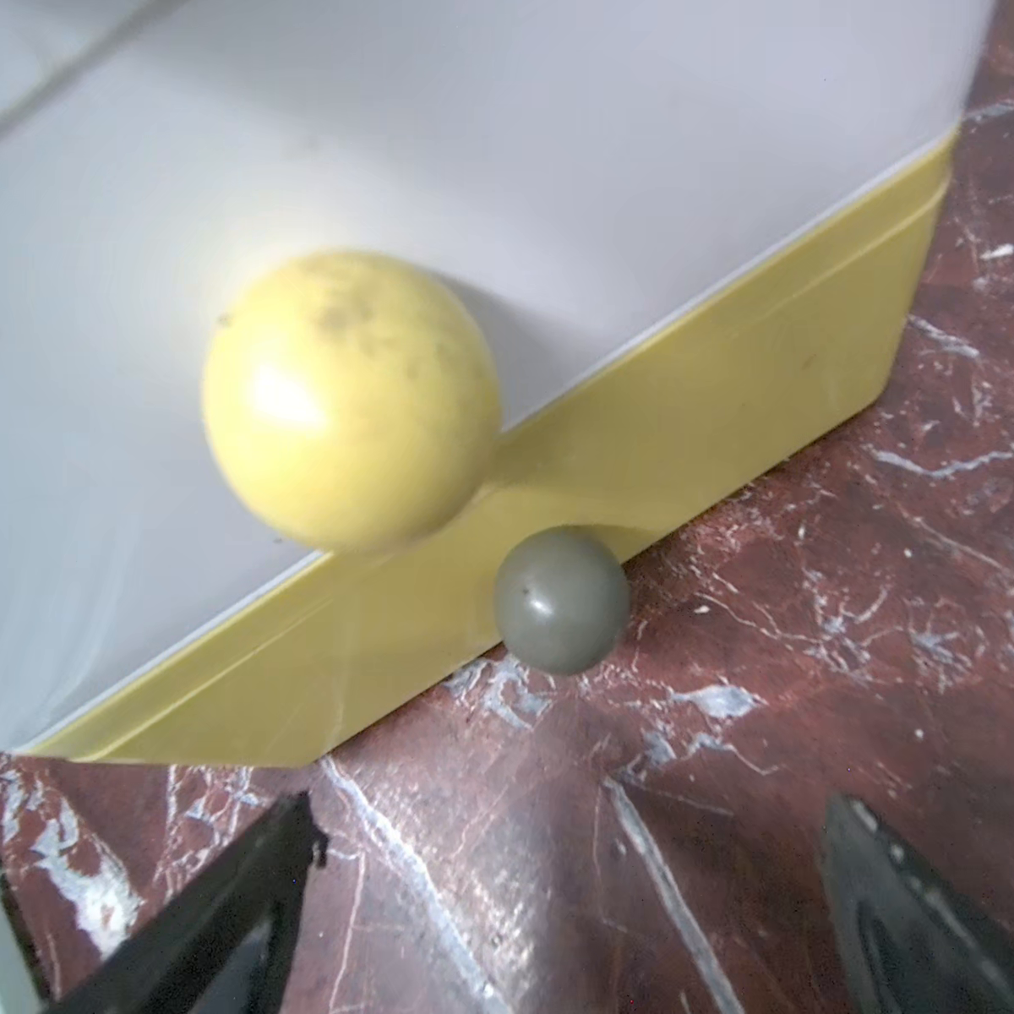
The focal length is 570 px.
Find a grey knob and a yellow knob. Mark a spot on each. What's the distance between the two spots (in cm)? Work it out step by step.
Grey knob: at (561, 602), depth ~ 11.0 cm
Yellow knob: at (350, 399), depth ~ 4.7 cm
Gap across the image ~ 3.1 cm
Depth gap = 11.0 - 4.7 = 6.3 cm
Straight-line distance = sqrt(gap across the image**2 + depth gap**2) = sqrt(3.1**2 + 6.3**2) = 7.0 cm
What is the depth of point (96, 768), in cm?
18.9
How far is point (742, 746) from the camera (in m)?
0.133
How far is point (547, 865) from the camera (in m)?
0.136
